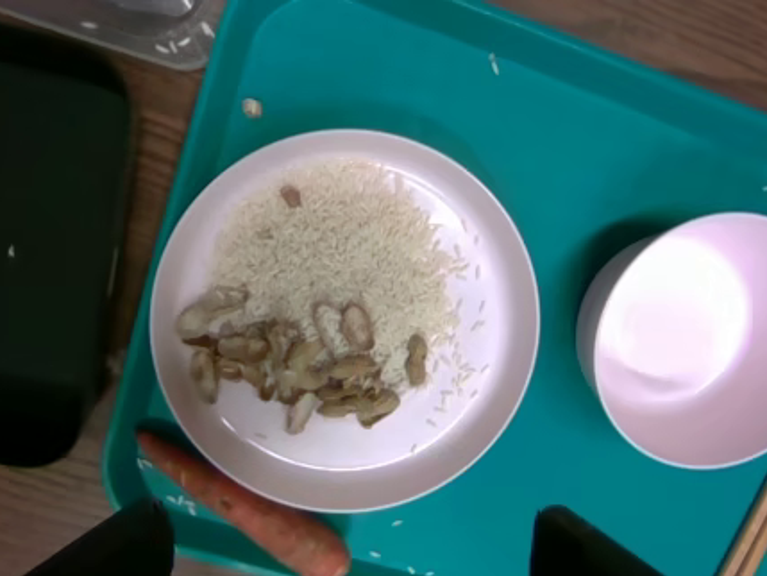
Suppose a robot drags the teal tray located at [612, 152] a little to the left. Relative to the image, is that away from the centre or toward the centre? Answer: toward the centre
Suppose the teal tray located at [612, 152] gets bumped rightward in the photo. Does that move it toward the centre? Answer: no
